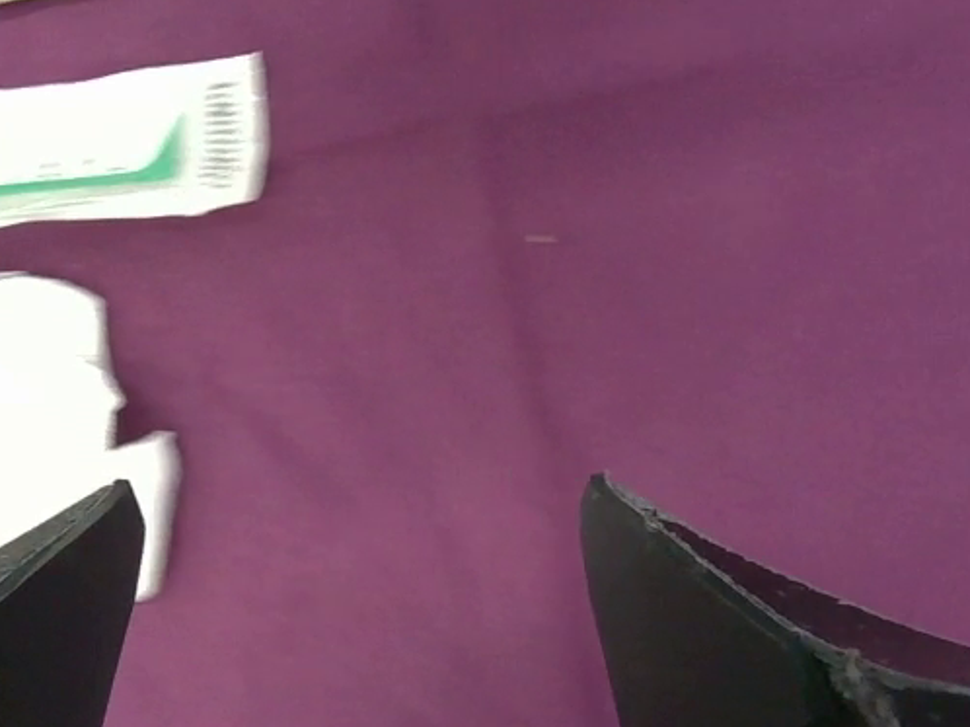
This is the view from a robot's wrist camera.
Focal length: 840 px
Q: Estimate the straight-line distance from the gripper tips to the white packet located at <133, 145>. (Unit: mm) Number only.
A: 197
